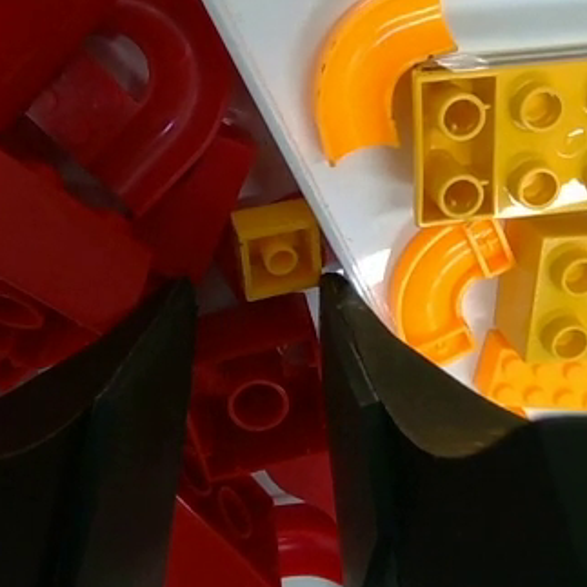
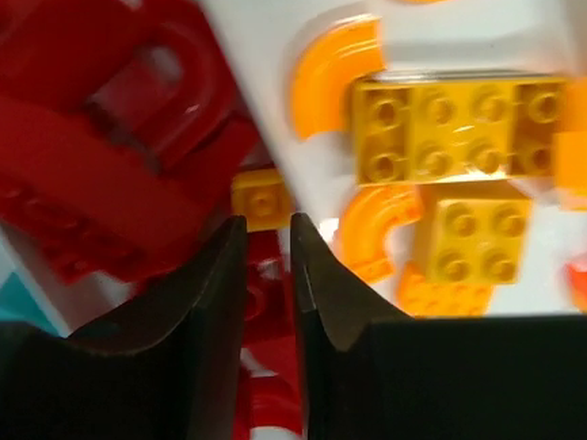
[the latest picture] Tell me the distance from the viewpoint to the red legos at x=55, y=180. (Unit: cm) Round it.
13 cm.
